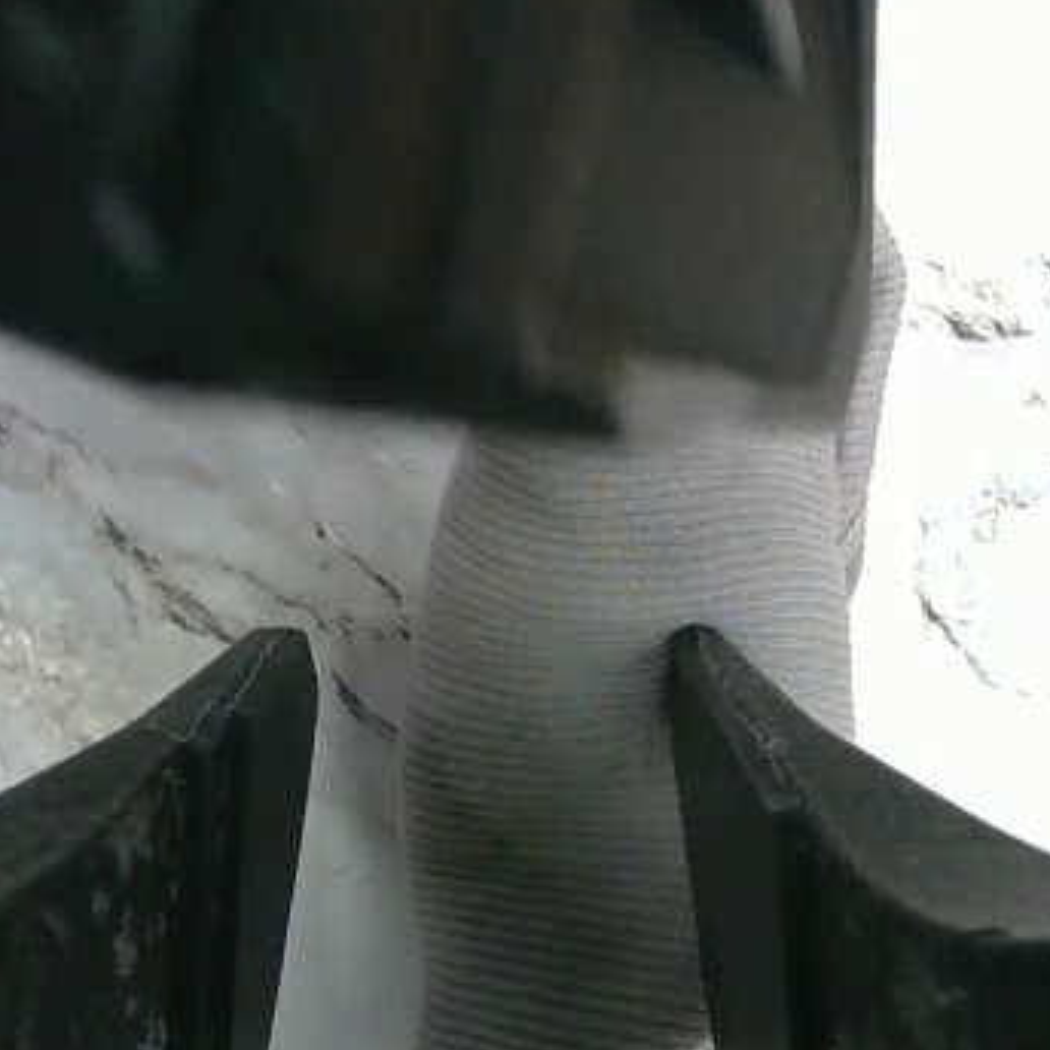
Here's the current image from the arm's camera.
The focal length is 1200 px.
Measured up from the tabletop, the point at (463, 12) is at 142 millimeters.
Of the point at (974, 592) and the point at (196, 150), the point at (196, 150) is higher.
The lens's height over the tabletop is 175 millimeters.
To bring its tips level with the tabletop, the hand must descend 25 millimeters.
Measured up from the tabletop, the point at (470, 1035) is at 25 millimeters.
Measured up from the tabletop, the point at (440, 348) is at 139 millimeters.
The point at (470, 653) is 27 millimeters above the tabletop.
